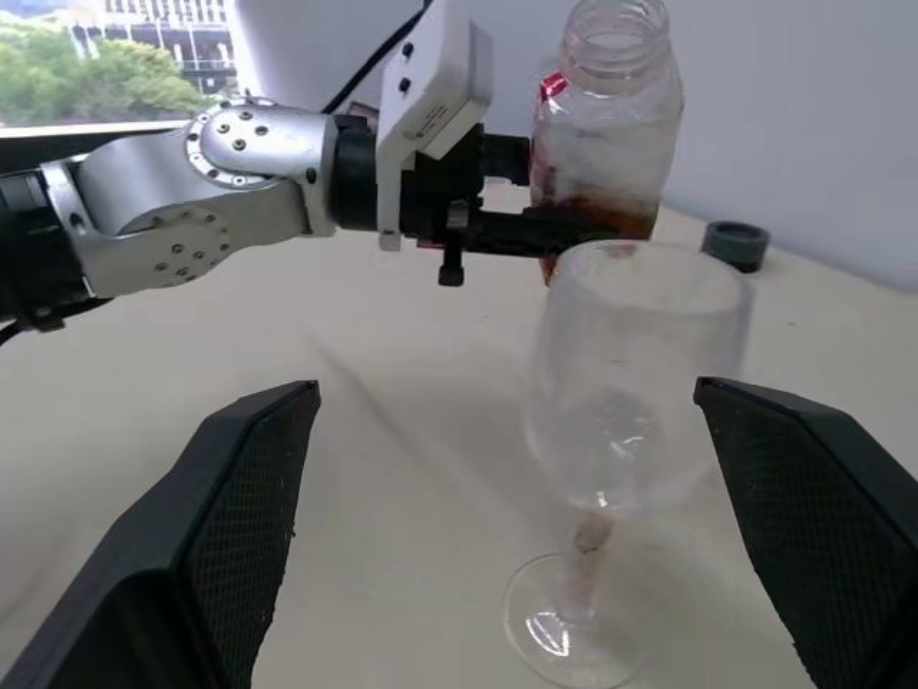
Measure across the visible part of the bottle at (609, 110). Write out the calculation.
True span ≈ 5.8 cm
Edge pixels: (540, 94), (679, 126)
Apparent span = √((679 - 540)² + (126 - 94)²) = 143 px
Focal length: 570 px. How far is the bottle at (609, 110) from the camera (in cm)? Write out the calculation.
Depth = focal length · true span / apparent span = 570 · 5.8 / 143 = 23.1 cm
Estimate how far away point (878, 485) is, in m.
0.07
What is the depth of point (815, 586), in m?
0.07
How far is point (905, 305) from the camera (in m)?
0.52
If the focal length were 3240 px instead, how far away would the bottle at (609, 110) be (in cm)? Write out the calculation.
Depth = focal length · true span / apparent span = 3240 · 5.8 / 143 = 131.4 cm
